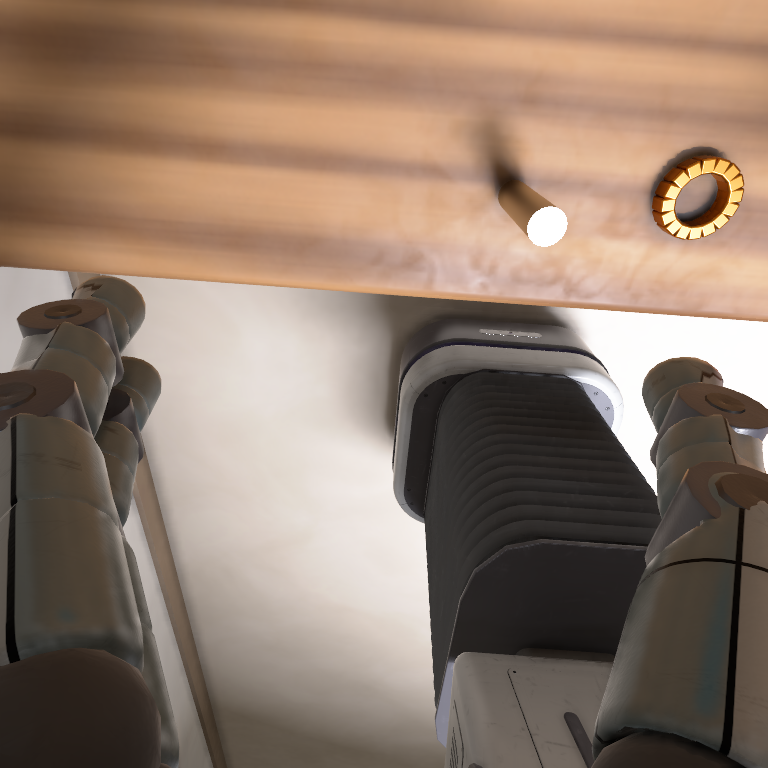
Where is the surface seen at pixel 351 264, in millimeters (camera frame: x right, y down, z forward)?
(-24, -88, 350)

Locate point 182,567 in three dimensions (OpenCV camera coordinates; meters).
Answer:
(-0.727, 0.662, 1.703)

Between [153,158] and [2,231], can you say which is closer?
[153,158]

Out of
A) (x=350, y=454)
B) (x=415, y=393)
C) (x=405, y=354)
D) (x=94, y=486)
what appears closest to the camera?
(x=94, y=486)

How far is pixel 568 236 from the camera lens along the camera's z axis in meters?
0.33

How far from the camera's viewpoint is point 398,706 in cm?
216.5

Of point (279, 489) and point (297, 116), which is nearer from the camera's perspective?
point (297, 116)

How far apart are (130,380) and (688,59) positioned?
0.35 meters

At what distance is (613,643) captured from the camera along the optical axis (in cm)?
63.2

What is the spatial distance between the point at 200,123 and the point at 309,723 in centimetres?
269.1

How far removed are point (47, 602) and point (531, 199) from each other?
27.3cm

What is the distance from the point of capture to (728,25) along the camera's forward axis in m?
0.27

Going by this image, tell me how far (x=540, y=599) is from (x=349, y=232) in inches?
20.09

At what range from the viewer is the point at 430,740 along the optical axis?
7.635 feet

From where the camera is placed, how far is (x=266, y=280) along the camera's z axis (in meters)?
0.36

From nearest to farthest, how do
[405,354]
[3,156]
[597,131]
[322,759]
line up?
[597,131], [3,156], [405,354], [322,759]

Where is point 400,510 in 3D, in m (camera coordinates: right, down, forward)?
(0.053, 0.405, 1.513)

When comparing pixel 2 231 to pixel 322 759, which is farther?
pixel 322 759

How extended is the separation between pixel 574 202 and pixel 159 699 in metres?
0.35

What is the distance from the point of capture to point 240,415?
4.400 feet

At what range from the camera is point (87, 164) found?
0.32m

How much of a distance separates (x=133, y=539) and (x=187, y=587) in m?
0.44

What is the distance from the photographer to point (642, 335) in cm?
116.8
